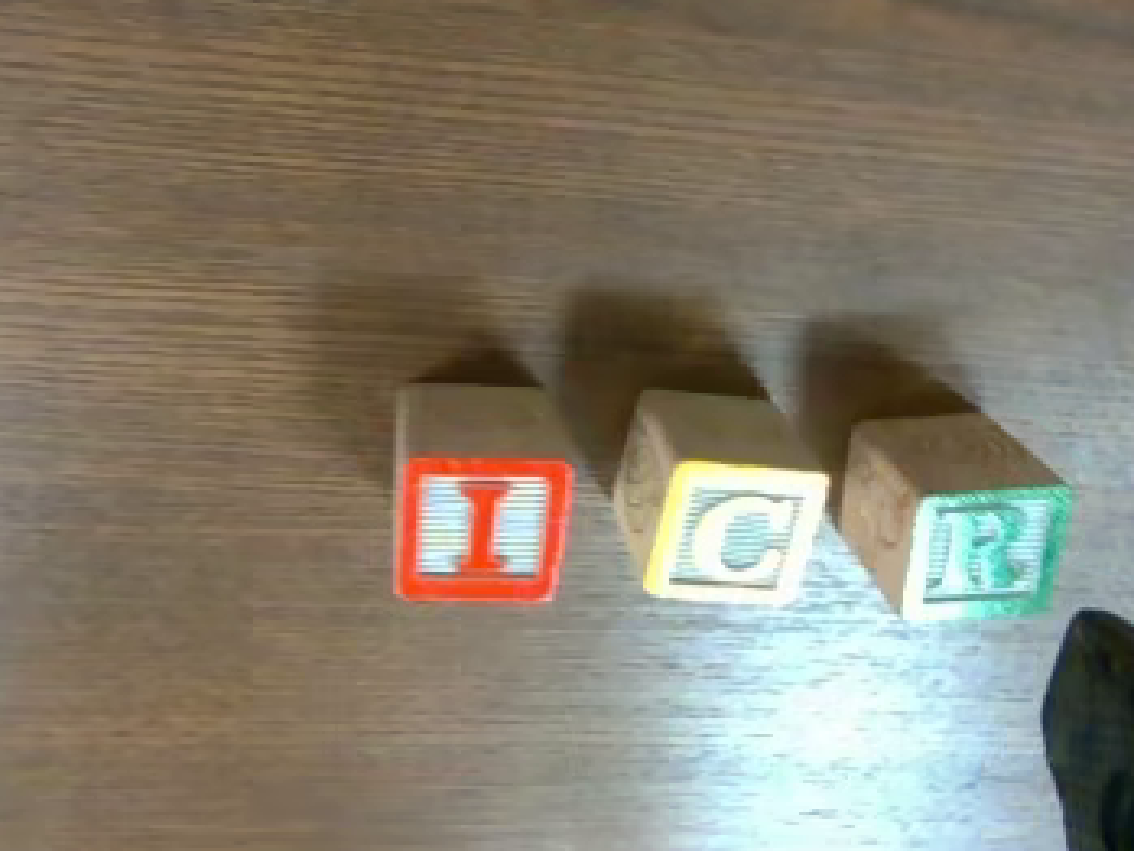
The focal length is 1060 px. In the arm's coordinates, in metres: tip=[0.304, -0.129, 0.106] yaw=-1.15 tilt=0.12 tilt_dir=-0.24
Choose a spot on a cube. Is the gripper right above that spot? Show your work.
Cube: pixel (485, 456)
Where the gripper would land: (414, 283)
Offset right in the picture ~ 0.012 m
Offset up in the picture ~ -0.023 m
Picture right, in the arm's axes = (cos(yaw), sin(yaw)) = (cos(-1.15), sin(-1.15)) = (0.408, -0.913)
Picture up, in the arm's axes = (-sin(yaw), cos(yaw)) = (0.913, 0.408)
Move = offset right * picture right + offset up * picture up = 0.012 * (0.408, -0.913) + (-0.023) * (0.913, 0.408) = (-0.016, -0.020) m
Target = tip + move = (0.304, -0.129) + (-0.016, -0.020) = (0.288, -0.149) m
Length of the move = sqrt((-0.016)**2 + (-0.020)**2) = 0.026 m
Lined up (within 0.02 m)? 0.026 >= 0.02, so no
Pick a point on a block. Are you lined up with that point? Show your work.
Block: pixel (726, 485)
Where the gripper would land: (414, 283)
Offset right in the picture ~ 0.055 m
Offset up in the picture ~ -0.030 m
Picture right, in the arm's axes = (cos(yaw), sin(yaw)) = (cos(-1.15), sin(-1.15)) = (0.408, -0.913)
Picture up, in the arm's axes = (-sin(yaw), cos(yaw)) = (0.913, 0.408)
Move = offset right * picture right + offset up * picture up = 0.055 * (0.408, -0.913) + (-0.030) * (0.913, 0.408) = (-0.005, -0.062) m
Target = tip + move = (0.304, -0.129) + (-0.005, -0.062) = (0.299, -0.191) m
Length of the move = sqrt((-0.005)**2 + (-0.062)**2) = 0.062 m
Lined up (within 0.02 m)? 0.062 >= 0.02, so no
